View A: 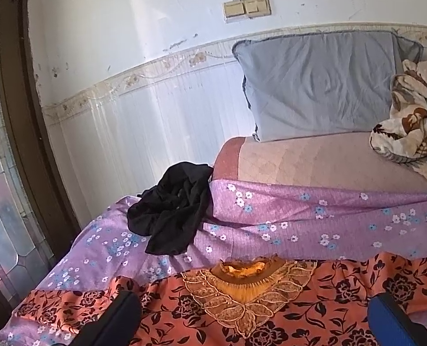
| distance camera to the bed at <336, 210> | 683 millimetres. |
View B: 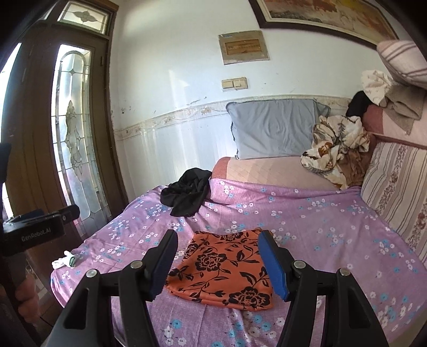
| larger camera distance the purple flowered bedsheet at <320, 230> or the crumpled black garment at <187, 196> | The crumpled black garment. |
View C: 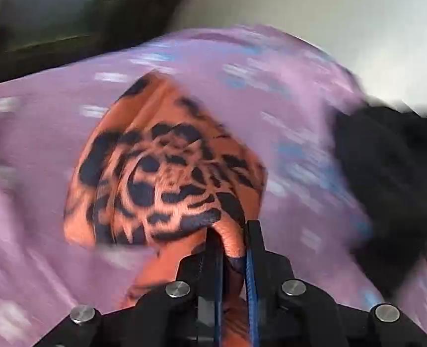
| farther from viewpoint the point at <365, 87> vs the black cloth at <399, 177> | The point at <365, 87>. |
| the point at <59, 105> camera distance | 255 millimetres. |
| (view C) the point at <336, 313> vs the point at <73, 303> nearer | The point at <336, 313>. |
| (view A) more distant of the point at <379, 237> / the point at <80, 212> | The point at <80, 212>. |
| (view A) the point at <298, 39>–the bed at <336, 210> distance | 572 millimetres. |
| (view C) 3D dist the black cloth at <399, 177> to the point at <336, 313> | 348 millimetres. |
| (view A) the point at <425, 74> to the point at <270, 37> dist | 526 millimetres. |
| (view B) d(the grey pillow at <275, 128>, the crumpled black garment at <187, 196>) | 625 millimetres. |
